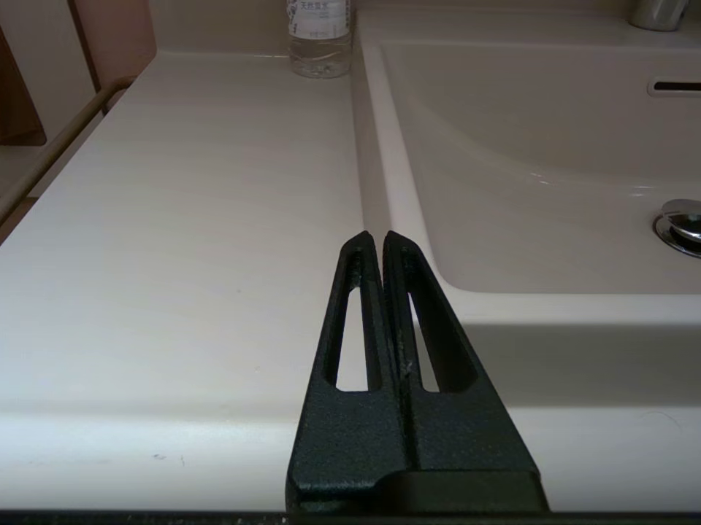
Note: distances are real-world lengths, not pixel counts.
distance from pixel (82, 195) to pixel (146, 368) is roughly 164 millimeters
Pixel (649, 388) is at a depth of 207 millimeters.
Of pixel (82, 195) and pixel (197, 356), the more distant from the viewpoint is pixel (82, 195).
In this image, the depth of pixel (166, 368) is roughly 222 millimeters.
